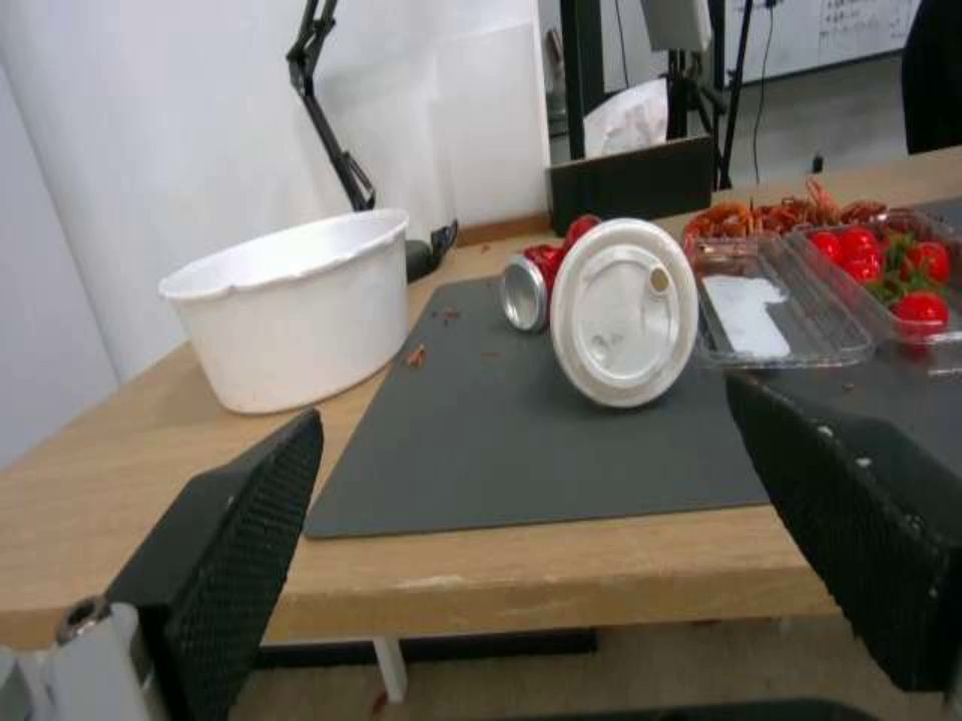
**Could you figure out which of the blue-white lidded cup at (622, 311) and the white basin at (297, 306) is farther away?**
the white basin

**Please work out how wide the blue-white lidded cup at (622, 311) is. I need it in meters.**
around 0.090 meters

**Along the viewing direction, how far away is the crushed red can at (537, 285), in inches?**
around 16.7 inches

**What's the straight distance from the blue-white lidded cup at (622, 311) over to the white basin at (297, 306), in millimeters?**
around 244 millimeters

